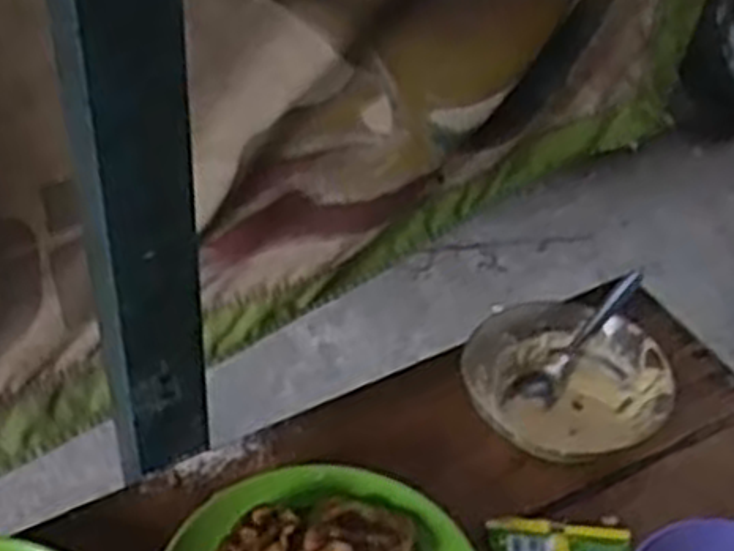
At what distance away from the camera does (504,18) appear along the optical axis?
1.26m

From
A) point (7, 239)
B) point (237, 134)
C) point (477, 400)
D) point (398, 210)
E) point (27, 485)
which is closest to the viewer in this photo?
point (477, 400)

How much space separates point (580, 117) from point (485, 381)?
24.85 inches

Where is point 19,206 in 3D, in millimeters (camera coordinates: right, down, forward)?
(-317, -63, 1059)

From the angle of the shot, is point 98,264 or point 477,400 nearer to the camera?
point 98,264

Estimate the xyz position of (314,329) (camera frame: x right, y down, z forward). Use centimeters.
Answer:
(-11.3, 11.7, 249.5)

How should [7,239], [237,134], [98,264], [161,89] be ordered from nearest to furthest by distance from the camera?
[161,89] → [98,264] → [7,239] → [237,134]

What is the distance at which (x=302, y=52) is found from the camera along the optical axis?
117.2 centimetres

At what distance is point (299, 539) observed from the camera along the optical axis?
79.1cm

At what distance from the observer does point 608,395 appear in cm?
98.3

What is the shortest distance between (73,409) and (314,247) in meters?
0.31

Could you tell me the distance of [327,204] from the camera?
1.27m

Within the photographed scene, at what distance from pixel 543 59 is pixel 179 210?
0.75 meters

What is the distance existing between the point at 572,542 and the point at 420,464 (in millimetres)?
138

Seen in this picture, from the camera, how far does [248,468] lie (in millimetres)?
913

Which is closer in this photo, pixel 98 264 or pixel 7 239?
pixel 98 264

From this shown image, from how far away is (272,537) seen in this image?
78.8cm

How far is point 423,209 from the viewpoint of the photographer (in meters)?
1.40

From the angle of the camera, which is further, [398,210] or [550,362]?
[398,210]

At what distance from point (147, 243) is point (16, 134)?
345 millimetres

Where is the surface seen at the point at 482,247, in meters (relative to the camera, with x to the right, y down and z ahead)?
(0.295, -0.072, 2.933)

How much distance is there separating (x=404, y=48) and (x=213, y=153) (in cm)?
23.7

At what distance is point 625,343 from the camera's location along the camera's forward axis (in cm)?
99.0
